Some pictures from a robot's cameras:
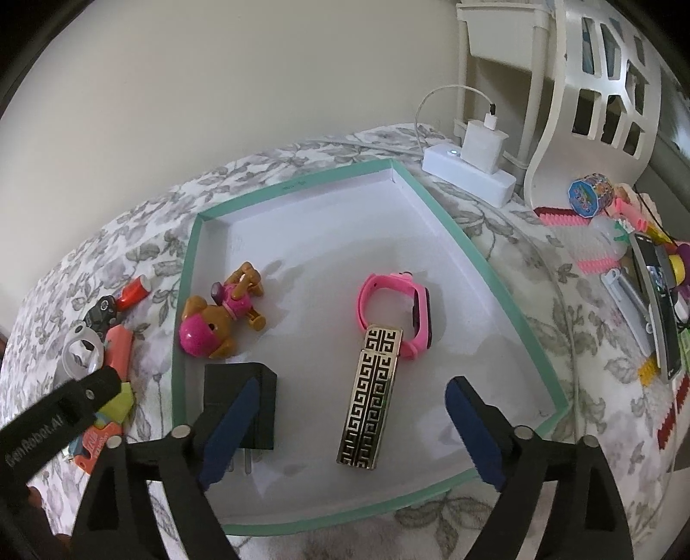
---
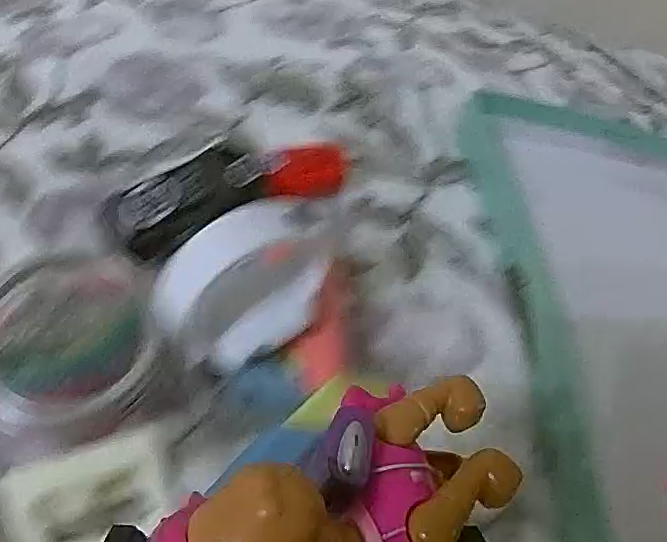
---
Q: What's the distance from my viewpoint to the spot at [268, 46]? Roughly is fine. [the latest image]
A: 37 cm
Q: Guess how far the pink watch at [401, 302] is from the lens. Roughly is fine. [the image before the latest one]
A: 19 cm
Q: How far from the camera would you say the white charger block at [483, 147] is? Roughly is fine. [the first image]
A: 22 cm
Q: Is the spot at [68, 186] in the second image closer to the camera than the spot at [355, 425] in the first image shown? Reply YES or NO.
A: NO
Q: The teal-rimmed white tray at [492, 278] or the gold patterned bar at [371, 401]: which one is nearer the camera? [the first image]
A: The gold patterned bar
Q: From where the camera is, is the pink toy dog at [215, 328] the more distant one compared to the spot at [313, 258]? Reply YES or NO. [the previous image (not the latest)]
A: NO
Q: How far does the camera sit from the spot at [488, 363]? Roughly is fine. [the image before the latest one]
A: 16 cm
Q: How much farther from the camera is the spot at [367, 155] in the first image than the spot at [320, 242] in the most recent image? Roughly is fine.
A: 13 cm
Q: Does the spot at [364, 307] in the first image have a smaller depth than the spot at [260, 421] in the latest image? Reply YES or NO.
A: YES
